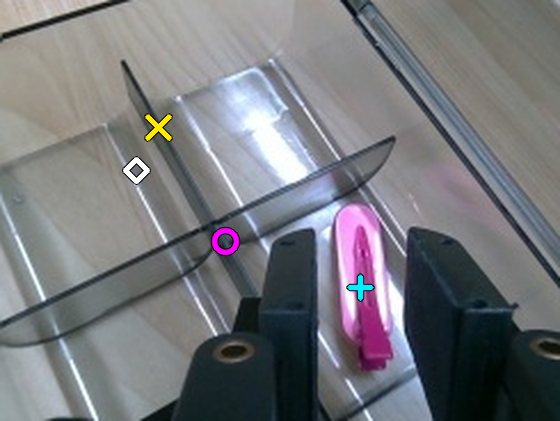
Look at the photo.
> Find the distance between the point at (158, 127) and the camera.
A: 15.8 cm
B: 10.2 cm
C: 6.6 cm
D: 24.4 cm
A
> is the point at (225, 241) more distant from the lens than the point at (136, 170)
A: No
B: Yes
A
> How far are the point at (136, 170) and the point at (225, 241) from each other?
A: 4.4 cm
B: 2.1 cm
A
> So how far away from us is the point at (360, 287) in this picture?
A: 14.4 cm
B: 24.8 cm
A
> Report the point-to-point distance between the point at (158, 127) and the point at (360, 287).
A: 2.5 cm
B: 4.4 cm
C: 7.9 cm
C
